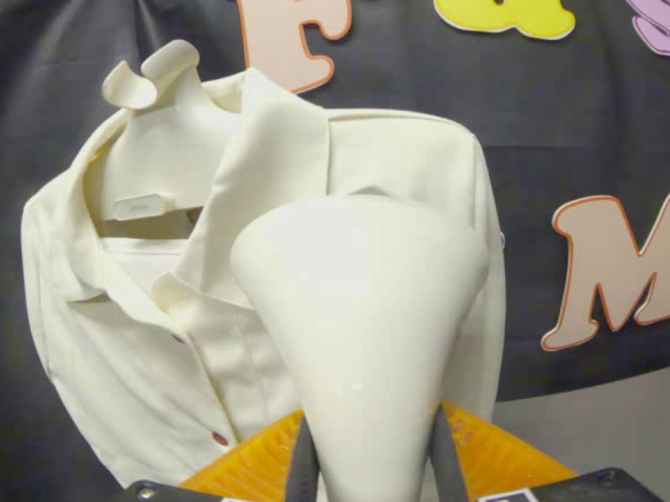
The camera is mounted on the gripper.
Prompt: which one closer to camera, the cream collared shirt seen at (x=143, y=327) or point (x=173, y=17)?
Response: The cream collared shirt seen at (x=143, y=327) is closer.

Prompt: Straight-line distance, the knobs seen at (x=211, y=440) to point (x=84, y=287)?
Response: I can't see the knobs here.

